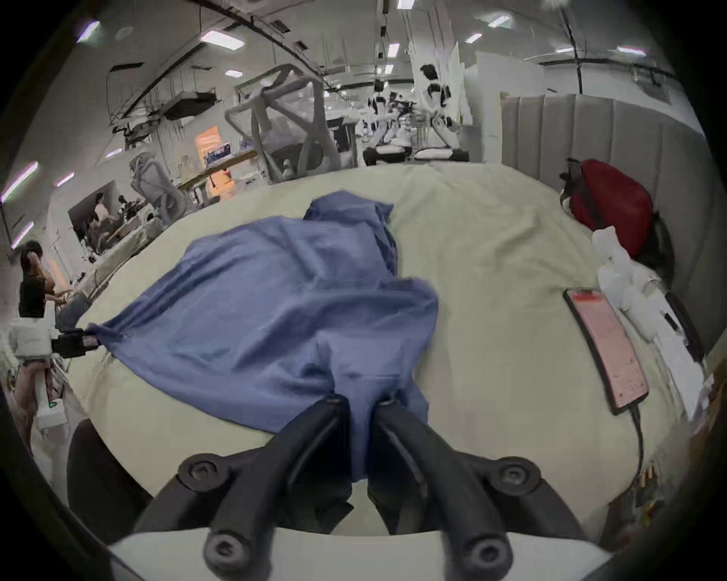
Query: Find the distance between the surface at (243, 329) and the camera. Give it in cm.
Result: Approx. 22.6 centimeters.
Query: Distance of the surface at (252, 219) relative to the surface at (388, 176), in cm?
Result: Approx. 48.6 centimeters.
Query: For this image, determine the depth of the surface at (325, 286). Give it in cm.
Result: Approx. 21.1 centimeters.
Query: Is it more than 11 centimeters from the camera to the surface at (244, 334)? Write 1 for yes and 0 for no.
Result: 1
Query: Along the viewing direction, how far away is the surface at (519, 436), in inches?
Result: Approx. 4.4 inches.
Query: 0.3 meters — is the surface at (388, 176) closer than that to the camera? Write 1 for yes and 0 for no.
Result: 0
